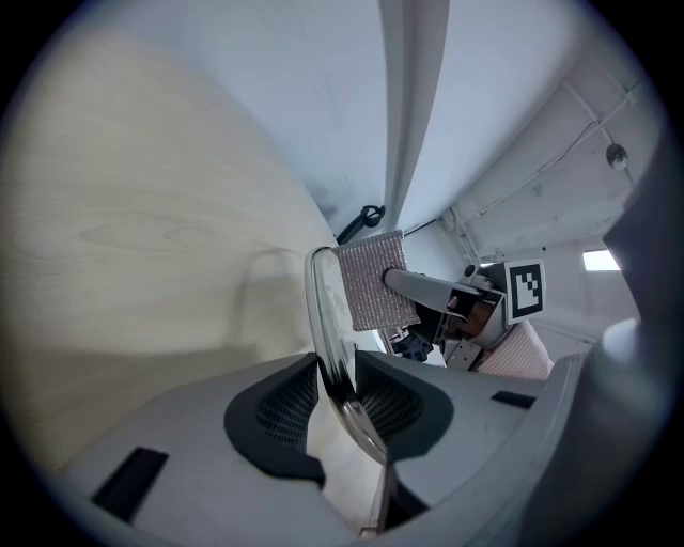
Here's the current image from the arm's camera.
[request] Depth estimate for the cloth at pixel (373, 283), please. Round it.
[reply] The depth is 0.20 metres.
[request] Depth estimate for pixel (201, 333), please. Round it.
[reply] The depth is 0.08 metres.
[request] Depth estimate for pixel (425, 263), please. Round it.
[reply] The depth is 3.60 metres.
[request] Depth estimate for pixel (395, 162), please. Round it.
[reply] The depth is 1.14 metres.
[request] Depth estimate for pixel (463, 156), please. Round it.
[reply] The depth is 1.10 metres.
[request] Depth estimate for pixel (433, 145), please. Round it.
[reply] The depth is 0.83 metres.
